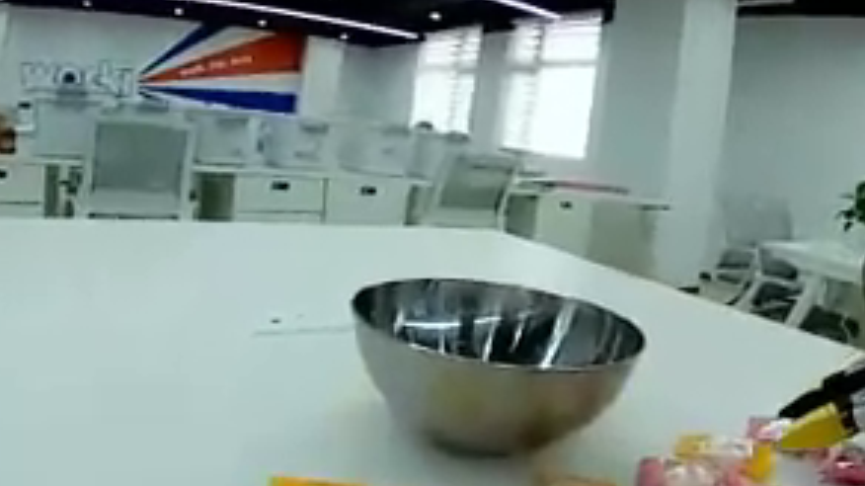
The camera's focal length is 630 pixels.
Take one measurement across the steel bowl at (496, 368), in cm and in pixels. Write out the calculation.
Real size: about 15.6 cm
Edge pixels: (368, 367), (632, 367)
Apparent size = 632 - 368 = 264 px
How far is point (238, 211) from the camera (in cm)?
238.7
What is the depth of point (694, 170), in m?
4.454
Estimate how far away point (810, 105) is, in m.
4.627
